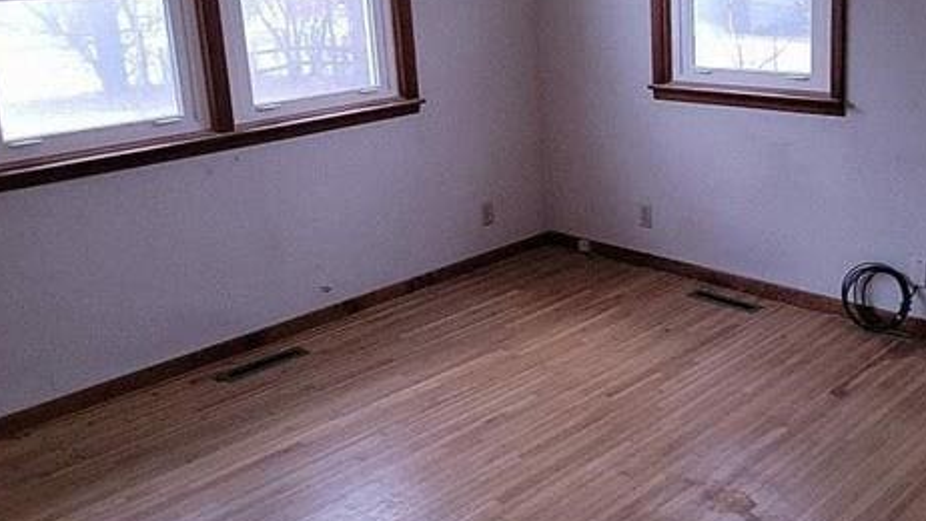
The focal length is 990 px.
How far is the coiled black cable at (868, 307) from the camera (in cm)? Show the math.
Opposite edges: (840, 289), (921, 289)
Real size ≈ 32.5 cm
Apparent size = 921 - 840 = 81 px
Distance = focal length * real size / apparent size = 990 * 32.5 / 81 = 397.2 cm
